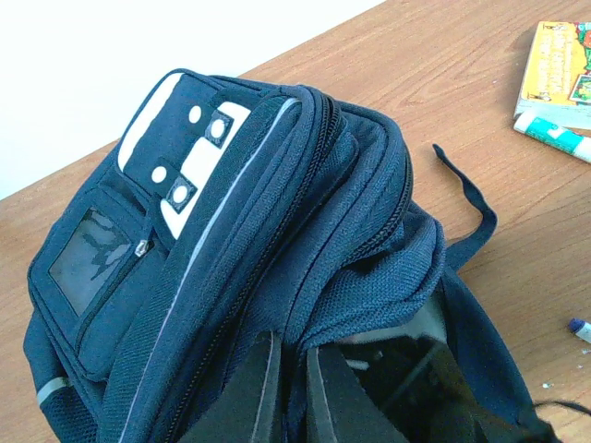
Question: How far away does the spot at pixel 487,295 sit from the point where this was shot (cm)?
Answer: Around 32.0cm.

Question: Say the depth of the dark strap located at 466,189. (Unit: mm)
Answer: That's 368mm.

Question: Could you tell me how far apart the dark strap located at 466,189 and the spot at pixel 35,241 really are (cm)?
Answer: Looks like 55.9cm.

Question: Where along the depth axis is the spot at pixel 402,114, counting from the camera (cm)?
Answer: Maybe 43.4cm.

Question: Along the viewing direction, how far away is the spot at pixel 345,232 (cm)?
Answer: Roughly 10.2cm.

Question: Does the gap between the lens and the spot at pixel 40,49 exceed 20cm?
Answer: Yes

